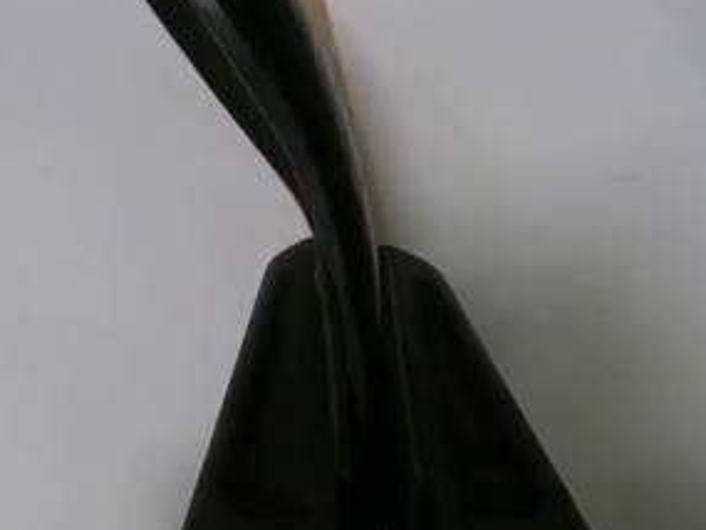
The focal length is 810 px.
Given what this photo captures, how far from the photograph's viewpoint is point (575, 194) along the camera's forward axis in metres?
0.145

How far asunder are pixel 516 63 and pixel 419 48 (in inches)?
0.68

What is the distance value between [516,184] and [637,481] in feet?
0.184

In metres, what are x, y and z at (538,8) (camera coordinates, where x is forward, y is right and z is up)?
(0.148, 0.033, 0.045)

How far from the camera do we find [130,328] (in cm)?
15.0

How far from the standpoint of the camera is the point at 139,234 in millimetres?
150

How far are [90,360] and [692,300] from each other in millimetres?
109

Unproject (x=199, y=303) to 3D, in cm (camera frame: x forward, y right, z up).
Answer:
(14.9, -2.8, -0.7)

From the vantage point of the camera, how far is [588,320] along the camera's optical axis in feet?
0.474

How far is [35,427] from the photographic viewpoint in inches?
5.98

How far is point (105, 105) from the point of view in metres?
0.153

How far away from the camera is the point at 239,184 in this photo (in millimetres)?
151

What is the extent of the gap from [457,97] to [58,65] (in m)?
0.076

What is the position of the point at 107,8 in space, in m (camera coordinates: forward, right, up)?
(0.156, -0.048, 0.050)

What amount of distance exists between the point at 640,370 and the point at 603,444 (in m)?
0.015

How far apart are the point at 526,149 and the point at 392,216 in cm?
2.6

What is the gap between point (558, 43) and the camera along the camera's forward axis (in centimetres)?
14.7

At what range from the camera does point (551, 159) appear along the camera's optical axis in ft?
0.479
